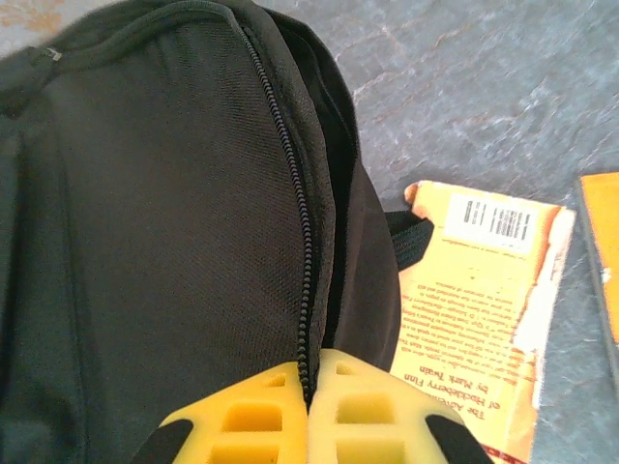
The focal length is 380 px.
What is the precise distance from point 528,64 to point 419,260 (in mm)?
187

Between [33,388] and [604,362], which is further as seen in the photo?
[604,362]

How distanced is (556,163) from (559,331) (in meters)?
0.125

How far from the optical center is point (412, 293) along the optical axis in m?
0.267

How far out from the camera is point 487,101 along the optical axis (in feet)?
0.994

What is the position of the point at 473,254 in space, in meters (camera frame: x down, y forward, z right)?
(0.015, 0.263, 0.117)

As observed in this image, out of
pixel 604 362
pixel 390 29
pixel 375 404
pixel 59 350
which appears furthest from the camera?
pixel 390 29

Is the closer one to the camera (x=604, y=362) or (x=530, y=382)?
(x=530, y=382)

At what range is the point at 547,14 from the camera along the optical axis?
308 millimetres

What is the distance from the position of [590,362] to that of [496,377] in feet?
0.248

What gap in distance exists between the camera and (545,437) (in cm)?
26.0

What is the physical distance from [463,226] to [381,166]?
80 mm

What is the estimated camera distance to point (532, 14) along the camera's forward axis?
0.309m

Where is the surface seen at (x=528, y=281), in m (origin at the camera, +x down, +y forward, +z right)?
(0.033, 0.253, 0.150)

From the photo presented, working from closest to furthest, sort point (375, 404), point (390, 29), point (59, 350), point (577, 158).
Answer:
1. point (375, 404)
2. point (59, 350)
3. point (577, 158)
4. point (390, 29)

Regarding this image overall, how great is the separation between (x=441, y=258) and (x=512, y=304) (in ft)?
0.177

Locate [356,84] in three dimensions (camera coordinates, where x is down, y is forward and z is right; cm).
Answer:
(-12.6, 32.1, 4.4)

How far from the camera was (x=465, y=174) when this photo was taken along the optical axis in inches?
11.66

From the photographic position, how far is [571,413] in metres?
0.260

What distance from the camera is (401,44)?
1.053 ft

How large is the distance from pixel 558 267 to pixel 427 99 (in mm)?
161

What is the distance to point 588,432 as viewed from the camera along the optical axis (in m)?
0.257

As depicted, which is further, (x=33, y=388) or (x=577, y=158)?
(x=577, y=158)
